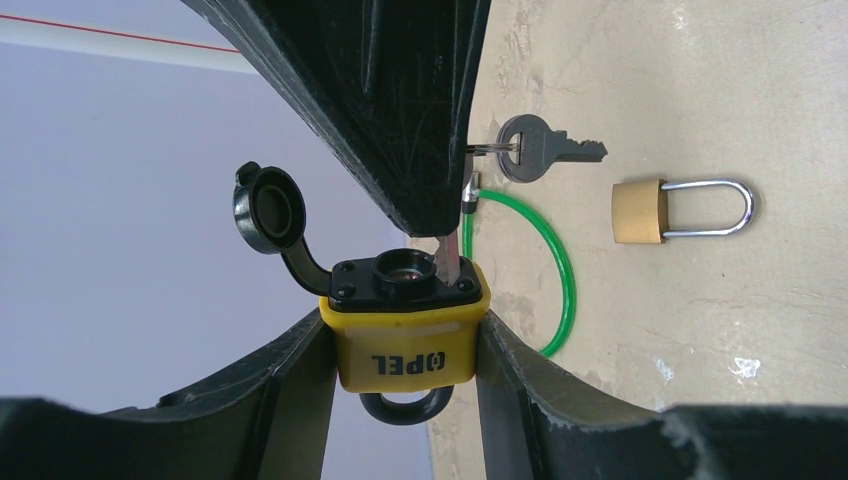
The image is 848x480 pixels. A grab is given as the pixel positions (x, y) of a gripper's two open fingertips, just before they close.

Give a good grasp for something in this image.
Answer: [[613, 181], [682, 247]]

